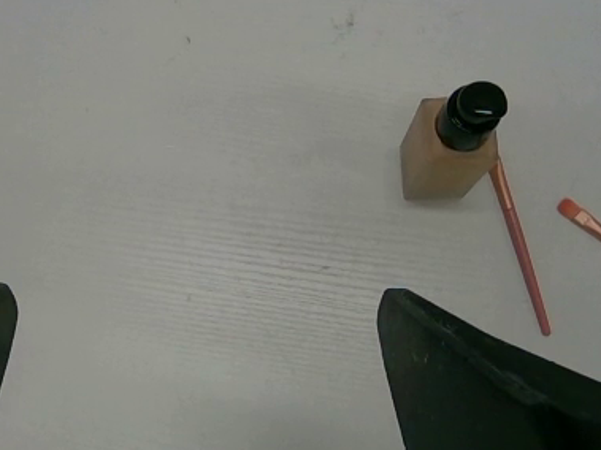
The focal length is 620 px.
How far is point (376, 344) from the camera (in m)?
0.317
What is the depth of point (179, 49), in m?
0.368
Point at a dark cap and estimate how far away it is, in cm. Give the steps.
Location: (452, 140)
Opposite edges: (449, 146), (491, 83)
Size in the image = sqrt((491 - 449)^2 + (146 - 83)^2) = 76 px
Physical size: about 3.0 cm
Distance from the camera = focal length * physical size / size in the image = 620 * 3.0 / 76 = 24.5 cm
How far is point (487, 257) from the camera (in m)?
0.320
